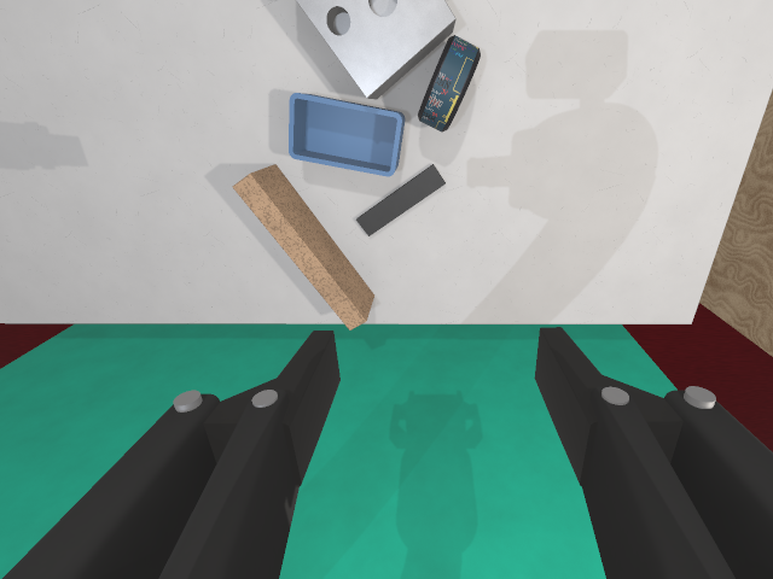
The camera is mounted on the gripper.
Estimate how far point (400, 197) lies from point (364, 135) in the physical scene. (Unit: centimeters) 8.4 centimetres
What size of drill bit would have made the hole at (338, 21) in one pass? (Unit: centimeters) 2.2 centimetres
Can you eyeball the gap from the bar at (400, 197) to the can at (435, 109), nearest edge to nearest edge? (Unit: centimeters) 4.6 centimetres
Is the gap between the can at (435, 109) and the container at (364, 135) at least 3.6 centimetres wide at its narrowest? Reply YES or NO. NO
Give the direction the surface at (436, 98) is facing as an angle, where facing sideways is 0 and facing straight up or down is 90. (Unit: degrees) 68°
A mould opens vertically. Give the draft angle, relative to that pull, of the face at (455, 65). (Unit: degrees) 67°
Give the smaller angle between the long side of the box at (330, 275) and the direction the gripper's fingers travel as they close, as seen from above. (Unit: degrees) 60°
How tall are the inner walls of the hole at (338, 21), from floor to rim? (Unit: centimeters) 2.6 centimetres
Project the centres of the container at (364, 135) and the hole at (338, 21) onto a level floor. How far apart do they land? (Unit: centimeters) 10.1 centimetres
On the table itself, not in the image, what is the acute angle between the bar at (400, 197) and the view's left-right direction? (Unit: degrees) 37°
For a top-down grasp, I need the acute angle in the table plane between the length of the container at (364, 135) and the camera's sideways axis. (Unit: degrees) 8°
